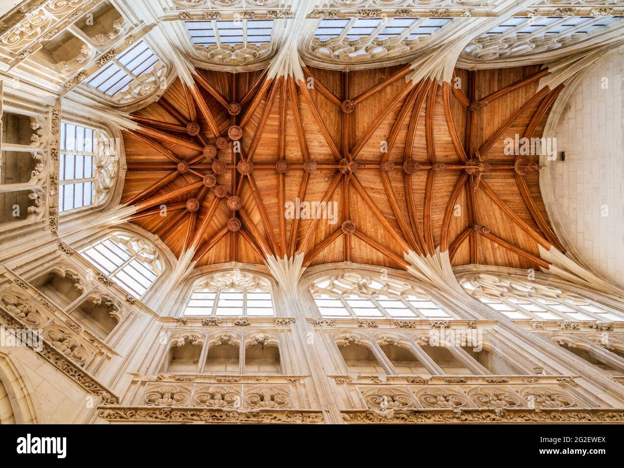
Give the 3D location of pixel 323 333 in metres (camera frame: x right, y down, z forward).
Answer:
(0.31, 2.80, 9.52)

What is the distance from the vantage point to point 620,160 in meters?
11.9

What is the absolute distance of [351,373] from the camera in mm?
7612

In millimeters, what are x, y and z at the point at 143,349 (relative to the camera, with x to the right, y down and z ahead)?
(-4017, 2754, 8043)

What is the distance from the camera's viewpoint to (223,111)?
1584 cm

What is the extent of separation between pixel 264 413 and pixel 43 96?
8.86 metres

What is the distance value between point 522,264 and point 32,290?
18.4 meters

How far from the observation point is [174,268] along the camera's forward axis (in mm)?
14124

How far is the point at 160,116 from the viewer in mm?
15175

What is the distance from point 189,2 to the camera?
8.12m

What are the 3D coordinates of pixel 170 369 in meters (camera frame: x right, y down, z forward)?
(-3.51, 3.37, 8.38)

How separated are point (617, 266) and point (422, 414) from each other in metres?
11.4

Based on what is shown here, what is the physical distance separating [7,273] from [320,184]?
40.9ft

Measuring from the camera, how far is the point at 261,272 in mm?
15485

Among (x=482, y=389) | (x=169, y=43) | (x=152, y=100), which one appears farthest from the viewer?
(x=152, y=100)

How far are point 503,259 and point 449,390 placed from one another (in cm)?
1143

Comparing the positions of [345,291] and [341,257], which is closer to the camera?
[345,291]

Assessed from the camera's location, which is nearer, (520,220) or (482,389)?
(482,389)

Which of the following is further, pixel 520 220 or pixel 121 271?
pixel 520 220

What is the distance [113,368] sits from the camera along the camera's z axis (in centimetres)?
700

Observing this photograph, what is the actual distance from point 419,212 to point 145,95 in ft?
44.1

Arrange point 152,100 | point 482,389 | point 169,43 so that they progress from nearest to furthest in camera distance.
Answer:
point 482,389
point 169,43
point 152,100

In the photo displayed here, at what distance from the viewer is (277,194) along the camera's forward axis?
1668 centimetres
